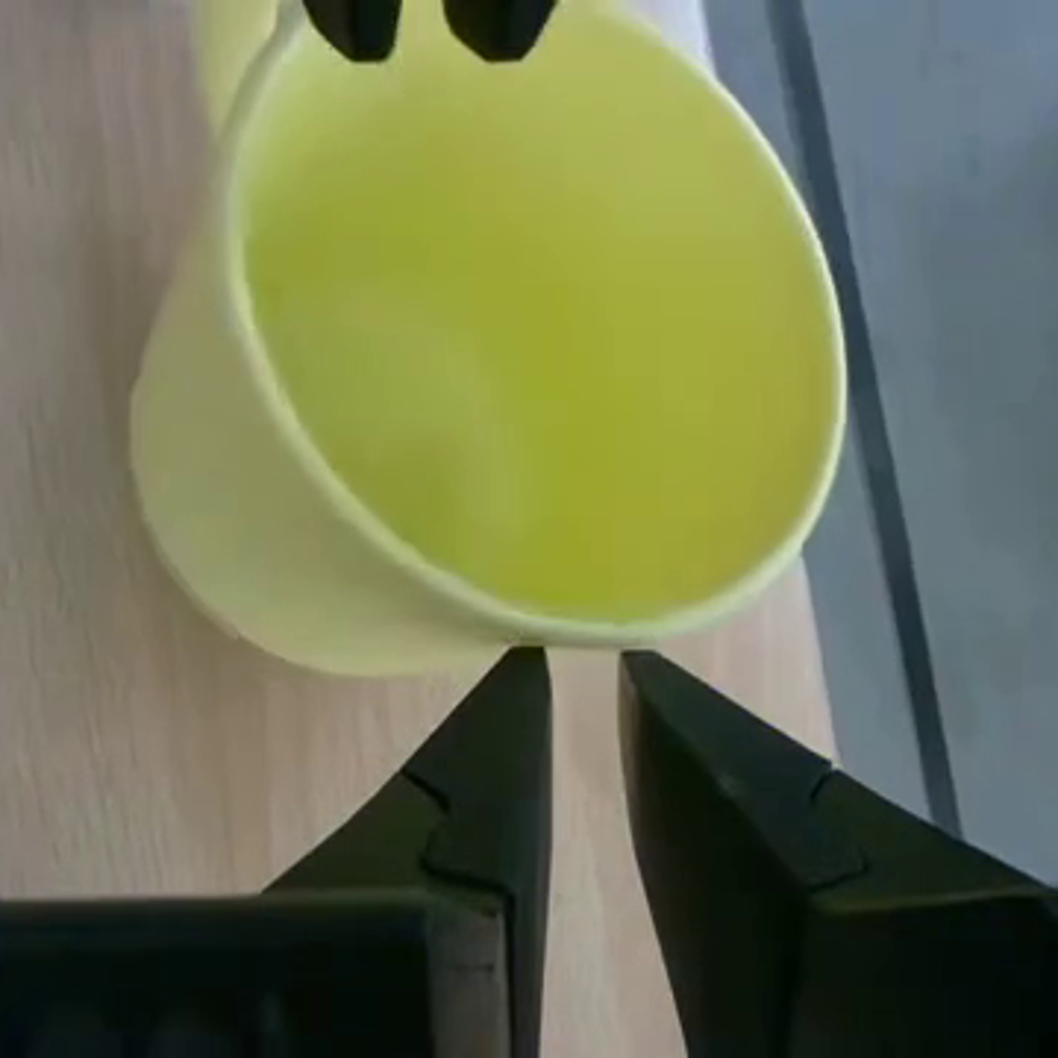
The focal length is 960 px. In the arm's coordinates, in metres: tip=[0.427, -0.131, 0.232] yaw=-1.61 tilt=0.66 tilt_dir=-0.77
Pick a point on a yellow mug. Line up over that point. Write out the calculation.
Yellow mug: pixel (521, 324)
Where the gripper would land: (351, 666)
Offset right in the image ≈ 0.011 m
Offset up in the image ≈ 0.057 m
Image right, in the arm's axes = (cos(yaw), sin(yaw)) = (cos(-1.61), sin(-1.61)) = (-0.039, -0.999)
Image up, in the arm's axes = (-sin(yaw), cos(yaw)) = (0.999, -0.039)
Move = offset right × image right + offset up × image up = 0.011 × (-0.039, -0.999) + 0.057 × (0.999, -0.039) = (0.057, -0.013) m
New position = tip + move = (0.427, -0.131) + (0.057, -0.013) = (0.484, -0.144) m
Length of the move = √(0.057² + (-0.013)²) = 0.058 m
Already lined up (within 0.02 m)? 0.058 ≥ 0.02, so no
